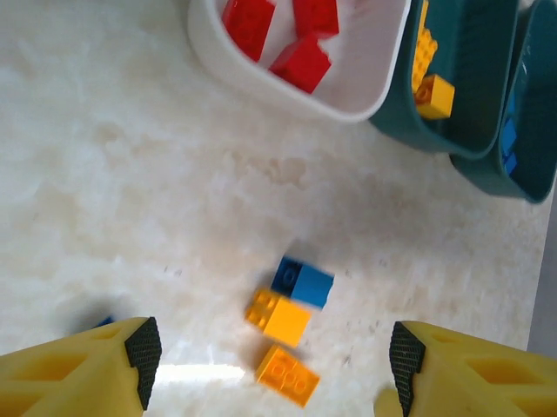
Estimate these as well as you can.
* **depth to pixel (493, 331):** 53.8 centimeters
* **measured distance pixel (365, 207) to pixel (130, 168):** 23.4 centimeters
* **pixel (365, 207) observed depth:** 36.2 centimeters
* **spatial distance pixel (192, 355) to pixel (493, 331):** 50.0 centimeters
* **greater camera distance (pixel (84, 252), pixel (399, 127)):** pixel (399, 127)
